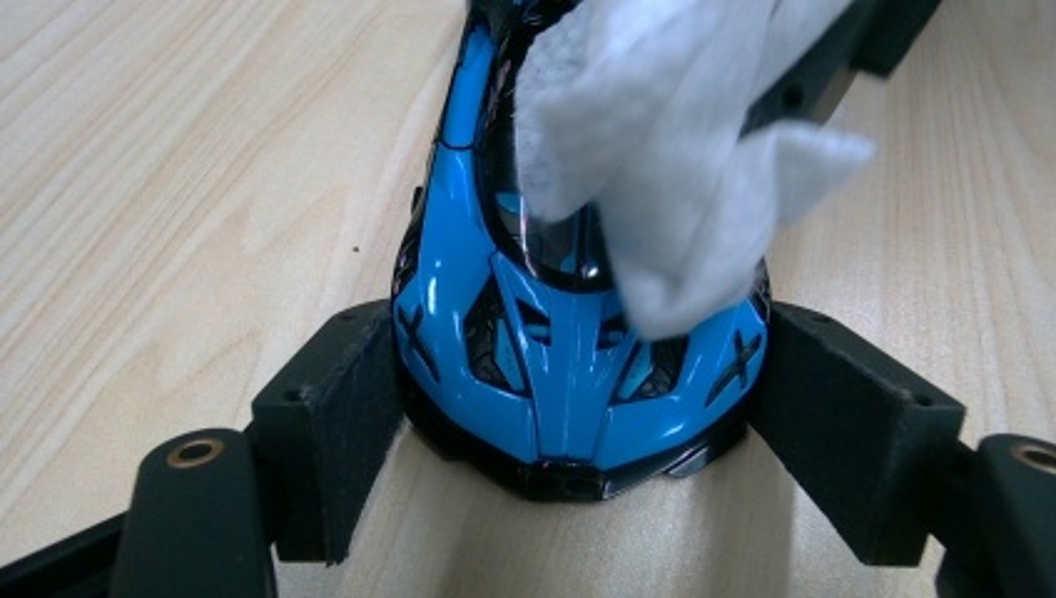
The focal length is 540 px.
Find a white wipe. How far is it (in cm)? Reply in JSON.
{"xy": [646, 73], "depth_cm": 5.5}
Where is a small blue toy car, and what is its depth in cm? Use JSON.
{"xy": [576, 407], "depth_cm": 7.7}
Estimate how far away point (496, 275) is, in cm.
8.4
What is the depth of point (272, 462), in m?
0.061
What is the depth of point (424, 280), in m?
0.084
